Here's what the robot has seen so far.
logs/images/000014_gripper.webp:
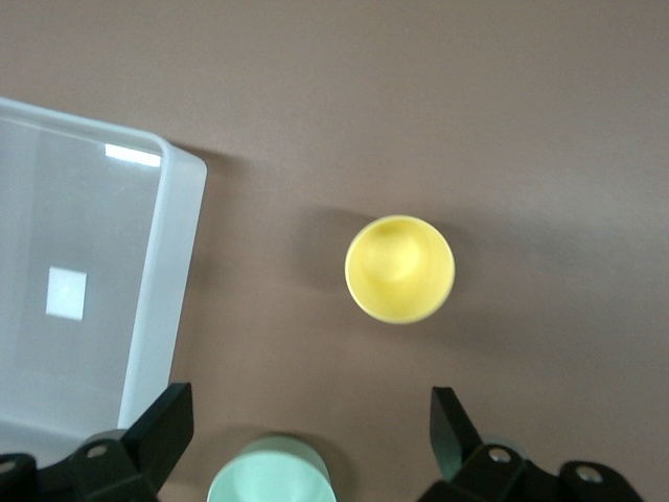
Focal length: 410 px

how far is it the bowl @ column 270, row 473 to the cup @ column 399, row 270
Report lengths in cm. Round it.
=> Around 24 centimetres
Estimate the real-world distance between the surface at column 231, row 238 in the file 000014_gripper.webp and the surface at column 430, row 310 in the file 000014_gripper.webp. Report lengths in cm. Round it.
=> Around 19 centimetres
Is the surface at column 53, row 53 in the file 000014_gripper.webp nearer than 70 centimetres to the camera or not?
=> Yes
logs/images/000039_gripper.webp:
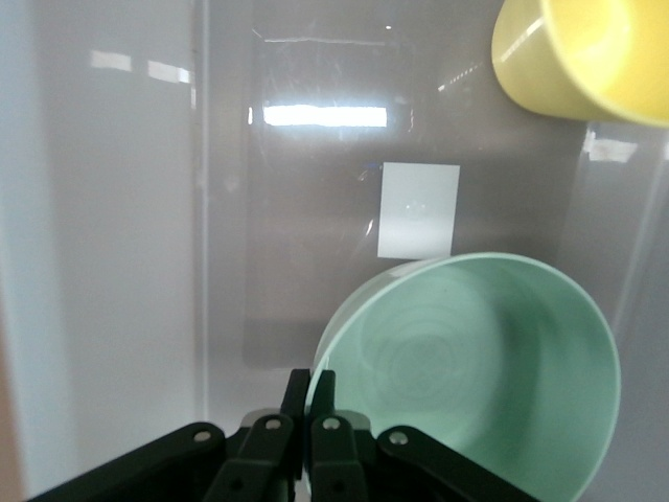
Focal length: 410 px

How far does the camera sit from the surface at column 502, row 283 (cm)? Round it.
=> Around 17 centimetres
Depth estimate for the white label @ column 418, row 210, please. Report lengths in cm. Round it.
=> Around 19 centimetres
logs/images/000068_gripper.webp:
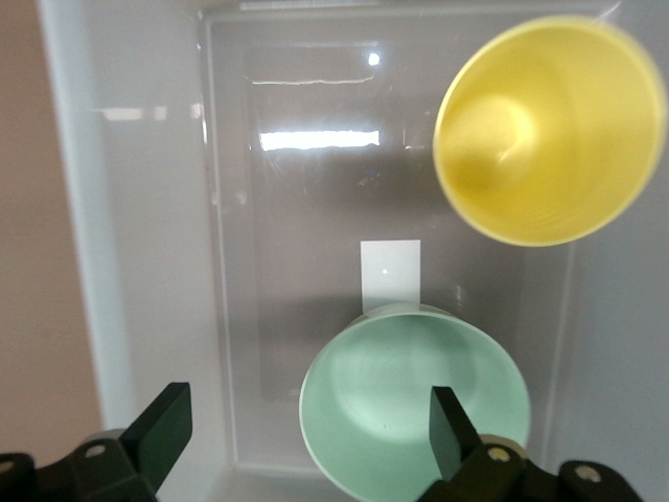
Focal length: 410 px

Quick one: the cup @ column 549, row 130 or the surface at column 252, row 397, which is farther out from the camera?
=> The surface at column 252, row 397
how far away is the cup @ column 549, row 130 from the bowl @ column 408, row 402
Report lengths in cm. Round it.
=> Around 18 centimetres
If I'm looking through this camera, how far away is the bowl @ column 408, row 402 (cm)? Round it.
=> Around 26 centimetres
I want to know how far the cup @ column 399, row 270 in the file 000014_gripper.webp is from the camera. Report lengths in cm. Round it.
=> Around 37 centimetres
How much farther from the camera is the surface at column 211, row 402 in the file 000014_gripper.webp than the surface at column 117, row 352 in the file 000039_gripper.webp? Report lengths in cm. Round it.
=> 17 centimetres
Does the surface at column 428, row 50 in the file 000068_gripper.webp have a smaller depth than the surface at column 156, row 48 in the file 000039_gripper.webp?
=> No
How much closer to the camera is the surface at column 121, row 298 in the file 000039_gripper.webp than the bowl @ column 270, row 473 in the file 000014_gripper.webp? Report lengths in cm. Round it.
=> 19 centimetres
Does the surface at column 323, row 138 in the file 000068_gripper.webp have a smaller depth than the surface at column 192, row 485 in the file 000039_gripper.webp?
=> No
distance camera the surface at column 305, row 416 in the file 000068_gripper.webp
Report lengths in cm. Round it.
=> Around 22 centimetres
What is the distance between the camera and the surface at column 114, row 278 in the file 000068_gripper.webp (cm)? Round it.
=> Around 17 centimetres
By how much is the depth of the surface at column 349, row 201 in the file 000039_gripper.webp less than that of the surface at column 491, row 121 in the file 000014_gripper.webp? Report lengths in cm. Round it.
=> 16 centimetres
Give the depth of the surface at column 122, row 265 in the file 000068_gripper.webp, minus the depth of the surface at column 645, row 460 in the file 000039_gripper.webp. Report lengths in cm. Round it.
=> -4 centimetres
